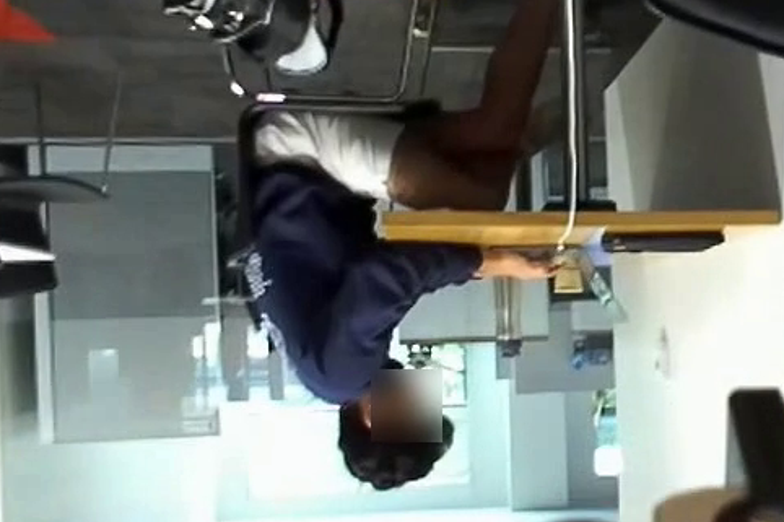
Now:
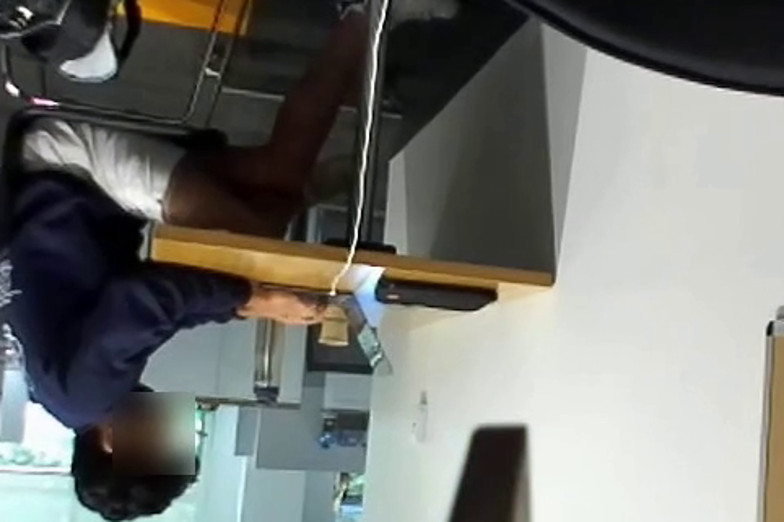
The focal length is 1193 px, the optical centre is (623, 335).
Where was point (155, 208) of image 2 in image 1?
[381, 189]
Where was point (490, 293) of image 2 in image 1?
[717, 235]
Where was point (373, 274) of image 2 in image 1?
[597, 231]
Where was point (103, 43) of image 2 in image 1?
[310, 35]
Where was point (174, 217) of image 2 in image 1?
[400, 195]
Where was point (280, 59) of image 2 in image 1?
[484, 10]
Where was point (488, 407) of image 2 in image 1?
[729, 343]
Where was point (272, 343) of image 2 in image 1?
[510, 296]
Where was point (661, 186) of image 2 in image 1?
out of view
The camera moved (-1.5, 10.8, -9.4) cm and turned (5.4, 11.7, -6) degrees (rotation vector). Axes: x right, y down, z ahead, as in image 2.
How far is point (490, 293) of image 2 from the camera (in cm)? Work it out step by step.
Match in image 1: (717, 235)
Lens distortion: small
Without the rotation = (717, 235) rotated by (-5.4, -11.7, 6) degrees = (477, 345)
Shift in y = 345 - 293 = 52 px
Pixels from centre = 345 - 335 = 10 px
Depth = (focal length * move down - pixels from centre * move ahead) / shift = (1193 * 10.8 - 10 * (-9.4)) / 52 = (12884.4 - (-94)) / 52 = 12978.4 / 52 = 249.6 cm
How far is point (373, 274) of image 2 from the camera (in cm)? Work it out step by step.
Match in image 1: (597, 231)
Lens distortion: small
Without the rotation = (597, 231) rotated by (-5.4, -11.7, 6) degrees = (355, 328)
Shift in y = 328 - 274 = 54 px
Pixels from centre = 328 - 335 = -7 px
Depth = (focal length * move down - pixels from centre * move ahead) / shift = (1193 * 10.8 - (-7) * (-9.4)) / 54 = (12884.4 - 65.8) / 54 = 12818.6 / 54 = 237.4 cm
